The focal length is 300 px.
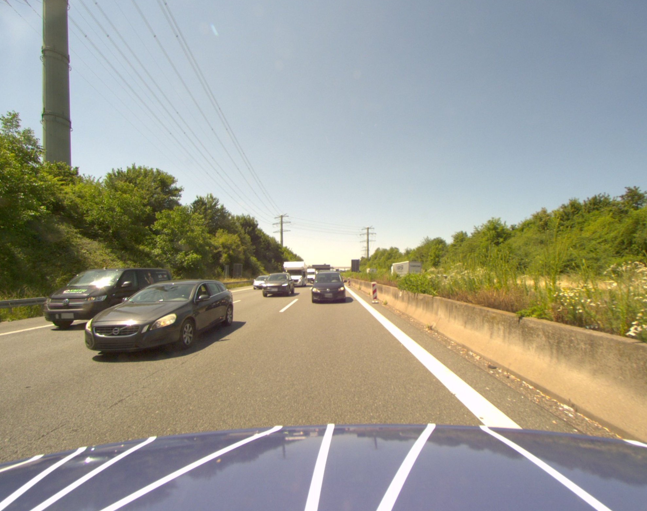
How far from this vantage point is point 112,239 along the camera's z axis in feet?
95.8

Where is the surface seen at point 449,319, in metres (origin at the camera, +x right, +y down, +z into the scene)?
(2.88, 1.47, 6.64)

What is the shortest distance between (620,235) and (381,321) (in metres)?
30.4

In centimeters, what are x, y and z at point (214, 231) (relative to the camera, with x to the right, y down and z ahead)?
(-2087, -451, 5850)

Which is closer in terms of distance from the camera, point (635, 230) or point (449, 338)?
point (449, 338)

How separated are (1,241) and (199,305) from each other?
17872 mm

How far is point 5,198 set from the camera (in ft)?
52.4

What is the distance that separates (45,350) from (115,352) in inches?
139

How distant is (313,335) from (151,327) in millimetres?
3805

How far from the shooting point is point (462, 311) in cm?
582

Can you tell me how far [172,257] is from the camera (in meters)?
34.2

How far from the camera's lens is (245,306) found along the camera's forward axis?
1586 centimetres

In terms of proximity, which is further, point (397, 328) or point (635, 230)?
point (635, 230)

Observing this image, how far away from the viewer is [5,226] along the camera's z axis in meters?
17.3

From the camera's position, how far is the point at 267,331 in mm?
8621

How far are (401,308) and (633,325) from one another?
7.78 m

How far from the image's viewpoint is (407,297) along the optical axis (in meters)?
10.4

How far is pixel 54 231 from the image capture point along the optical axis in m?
23.2

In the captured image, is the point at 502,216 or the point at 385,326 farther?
the point at 502,216

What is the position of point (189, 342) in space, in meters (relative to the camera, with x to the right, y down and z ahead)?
(-2.87, 1.87, 6.33)

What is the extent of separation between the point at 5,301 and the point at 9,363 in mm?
10363

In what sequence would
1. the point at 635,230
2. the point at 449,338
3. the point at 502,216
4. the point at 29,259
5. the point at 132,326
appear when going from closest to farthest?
the point at 132,326 < the point at 449,338 < the point at 29,259 < the point at 635,230 < the point at 502,216

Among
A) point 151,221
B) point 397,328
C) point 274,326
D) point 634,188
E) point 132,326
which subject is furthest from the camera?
point 151,221
